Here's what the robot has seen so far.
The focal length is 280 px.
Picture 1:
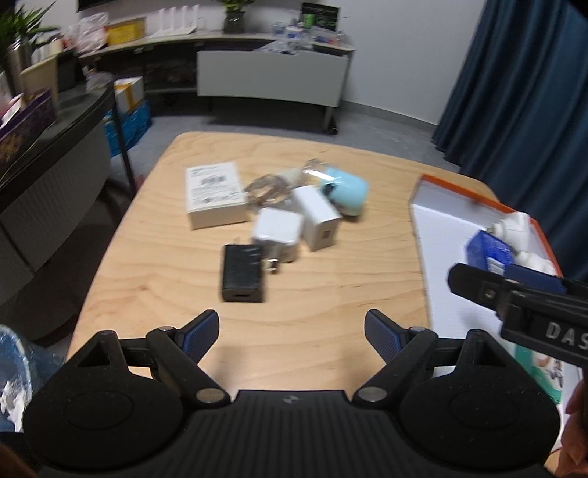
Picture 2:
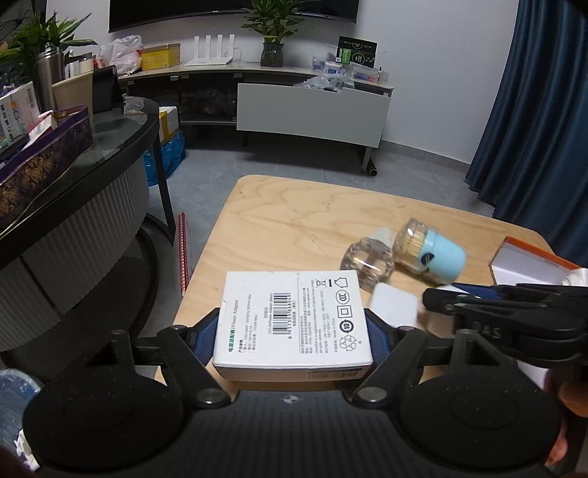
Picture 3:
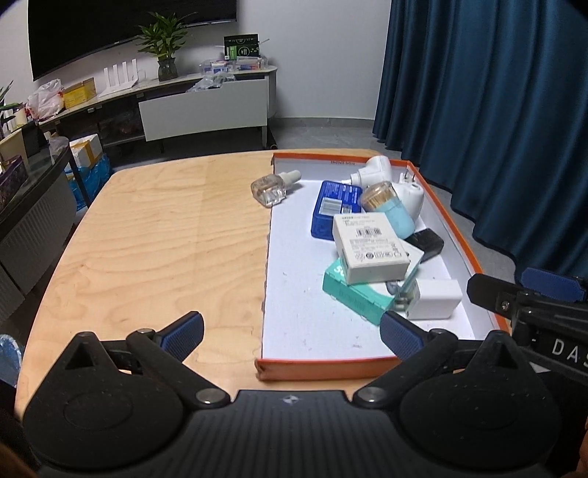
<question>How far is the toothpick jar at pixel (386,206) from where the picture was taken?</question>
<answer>Around 0.306 metres</answer>
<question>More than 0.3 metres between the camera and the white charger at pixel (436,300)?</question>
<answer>No</answer>
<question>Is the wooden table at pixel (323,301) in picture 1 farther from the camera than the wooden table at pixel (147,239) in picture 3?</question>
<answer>No</answer>
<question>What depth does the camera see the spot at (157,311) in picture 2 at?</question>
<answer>Around 0.629 metres</answer>
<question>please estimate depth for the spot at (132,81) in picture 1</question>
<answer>Around 0.891 metres</answer>
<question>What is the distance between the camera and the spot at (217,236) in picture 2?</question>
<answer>Around 0.282 metres</answer>
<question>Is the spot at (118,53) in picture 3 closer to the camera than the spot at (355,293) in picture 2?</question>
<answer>No</answer>
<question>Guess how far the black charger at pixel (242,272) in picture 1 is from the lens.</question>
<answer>Around 0.217 metres</answer>
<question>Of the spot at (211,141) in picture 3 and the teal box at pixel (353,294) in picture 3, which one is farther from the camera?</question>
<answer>The spot at (211,141) in picture 3</answer>
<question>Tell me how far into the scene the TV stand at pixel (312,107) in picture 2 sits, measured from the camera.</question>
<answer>Around 0.967 metres</answer>
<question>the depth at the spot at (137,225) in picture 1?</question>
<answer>Around 0.259 metres</answer>
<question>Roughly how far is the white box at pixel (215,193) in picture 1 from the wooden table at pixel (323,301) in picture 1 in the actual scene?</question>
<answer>Around 0.148 metres</answer>
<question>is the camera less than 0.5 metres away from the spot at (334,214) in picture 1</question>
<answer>Yes</answer>
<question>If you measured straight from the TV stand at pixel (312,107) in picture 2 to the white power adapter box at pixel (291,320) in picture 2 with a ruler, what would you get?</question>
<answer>Around 1.028 metres</answer>
